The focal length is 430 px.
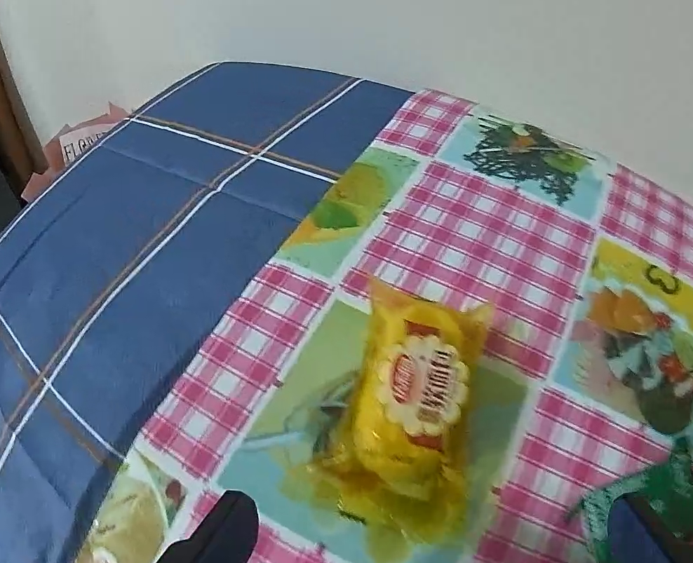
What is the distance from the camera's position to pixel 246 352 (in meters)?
0.22

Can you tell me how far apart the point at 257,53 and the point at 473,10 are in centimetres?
25.4

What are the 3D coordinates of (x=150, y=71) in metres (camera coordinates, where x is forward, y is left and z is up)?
(0.540, 0.300, 0.323)

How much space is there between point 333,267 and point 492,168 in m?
0.13

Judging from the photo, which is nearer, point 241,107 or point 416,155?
point 416,155

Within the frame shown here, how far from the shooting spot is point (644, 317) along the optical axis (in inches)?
8.41

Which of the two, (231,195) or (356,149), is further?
(356,149)

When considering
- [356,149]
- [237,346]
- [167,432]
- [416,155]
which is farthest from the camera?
[356,149]

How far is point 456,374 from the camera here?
163 mm

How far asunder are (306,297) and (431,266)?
73 millimetres

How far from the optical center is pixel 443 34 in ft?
1.04

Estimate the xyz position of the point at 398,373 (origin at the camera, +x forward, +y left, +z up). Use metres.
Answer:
(0.162, -0.020, -0.035)

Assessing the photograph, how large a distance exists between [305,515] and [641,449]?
0.17 m

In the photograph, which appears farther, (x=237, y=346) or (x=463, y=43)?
(x=463, y=43)

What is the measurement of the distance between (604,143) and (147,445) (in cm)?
37.4

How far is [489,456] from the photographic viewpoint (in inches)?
7.03

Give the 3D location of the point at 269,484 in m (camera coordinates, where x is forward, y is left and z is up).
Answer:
(0.177, 0.038, -0.089)

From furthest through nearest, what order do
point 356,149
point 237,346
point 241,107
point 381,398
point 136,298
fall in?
1. point 241,107
2. point 356,149
3. point 136,298
4. point 237,346
5. point 381,398

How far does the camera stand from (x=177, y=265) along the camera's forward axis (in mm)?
264

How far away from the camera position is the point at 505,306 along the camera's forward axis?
225mm

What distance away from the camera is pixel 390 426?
0.15 m

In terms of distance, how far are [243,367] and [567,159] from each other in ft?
0.88

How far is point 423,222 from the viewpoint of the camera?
0.26m
